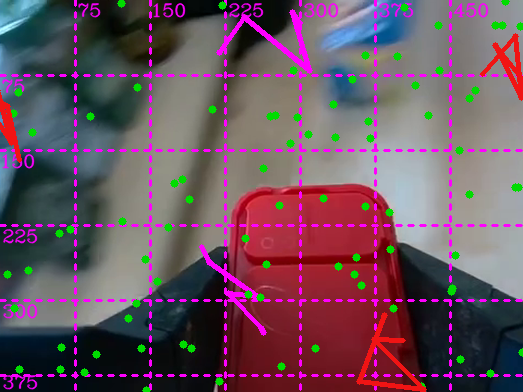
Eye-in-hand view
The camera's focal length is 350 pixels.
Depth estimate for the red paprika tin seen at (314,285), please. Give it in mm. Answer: Approximately 87 millimetres.
